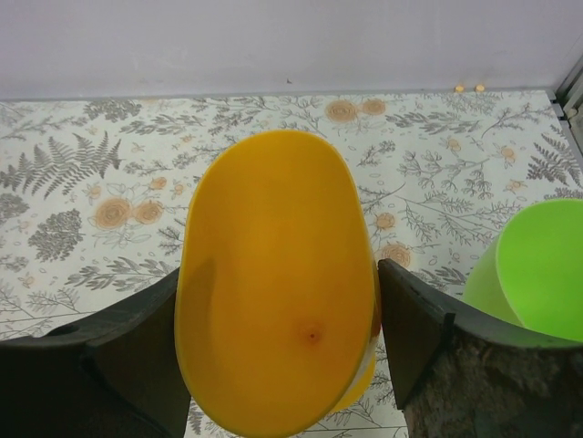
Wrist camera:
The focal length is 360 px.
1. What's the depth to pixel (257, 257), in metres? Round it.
roughly 0.13 metres
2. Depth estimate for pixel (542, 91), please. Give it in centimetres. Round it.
roughly 44 centimetres
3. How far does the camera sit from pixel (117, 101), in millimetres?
roughly 477 millimetres
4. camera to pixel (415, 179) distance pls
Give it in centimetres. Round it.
roughly 38 centimetres
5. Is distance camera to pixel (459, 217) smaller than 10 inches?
no
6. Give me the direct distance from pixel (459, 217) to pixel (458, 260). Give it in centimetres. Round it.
roughly 5 centimetres
